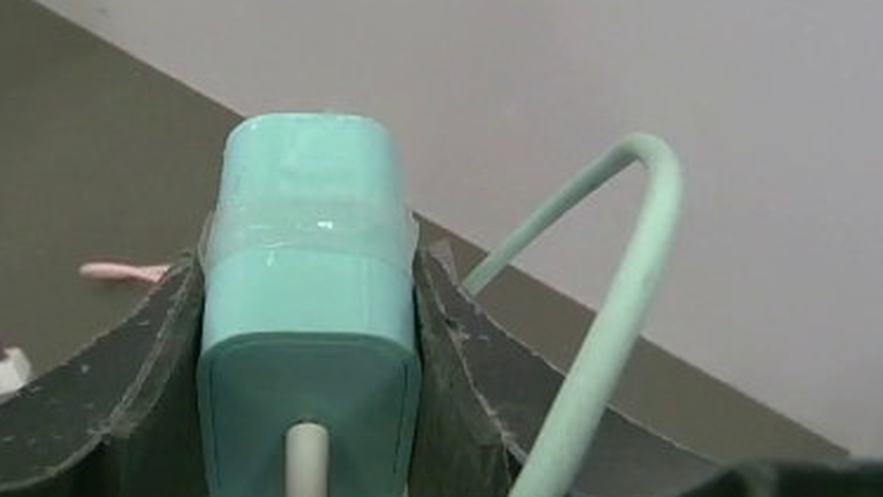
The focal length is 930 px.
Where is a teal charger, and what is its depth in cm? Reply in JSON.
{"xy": [307, 333], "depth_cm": 10.8}
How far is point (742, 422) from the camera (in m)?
0.780
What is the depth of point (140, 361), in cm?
9.8
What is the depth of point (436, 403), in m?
0.085
